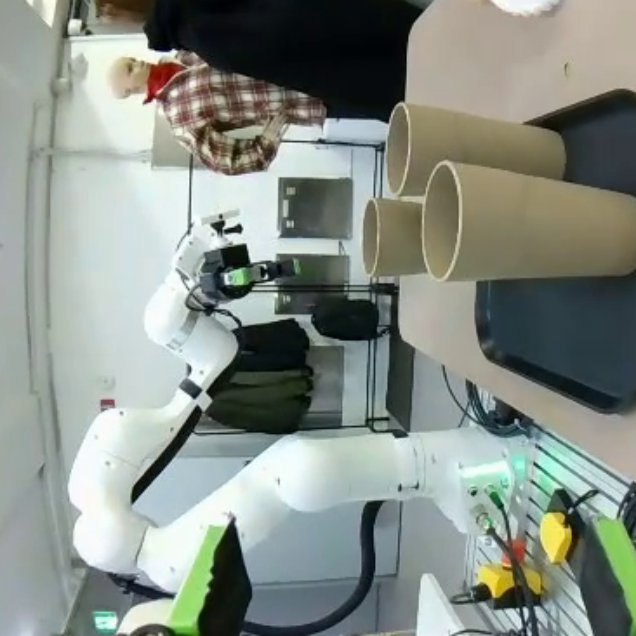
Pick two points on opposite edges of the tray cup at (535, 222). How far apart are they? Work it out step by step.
Actual size ≈ 7.1 cm
Endpoints: (535, 178), (535, 277)
Size in pixels = 277 - 178 = 99 px
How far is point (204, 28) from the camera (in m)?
1.695
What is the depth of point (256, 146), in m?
2.245
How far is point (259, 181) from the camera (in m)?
4.107
